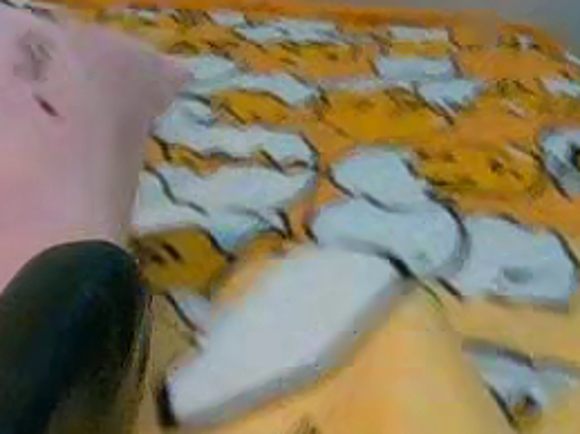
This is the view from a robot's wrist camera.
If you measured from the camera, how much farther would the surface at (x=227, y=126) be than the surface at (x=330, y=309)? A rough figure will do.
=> ~455 mm
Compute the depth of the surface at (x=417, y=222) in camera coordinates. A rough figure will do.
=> ~637 mm
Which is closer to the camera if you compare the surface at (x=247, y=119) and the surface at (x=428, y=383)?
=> The surface at (x=428, y=383)
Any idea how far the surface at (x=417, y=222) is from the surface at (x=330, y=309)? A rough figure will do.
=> ~302 mm
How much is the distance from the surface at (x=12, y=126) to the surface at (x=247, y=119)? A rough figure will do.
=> ~494 mm
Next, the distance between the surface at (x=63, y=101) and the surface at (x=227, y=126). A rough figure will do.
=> ~433 mm
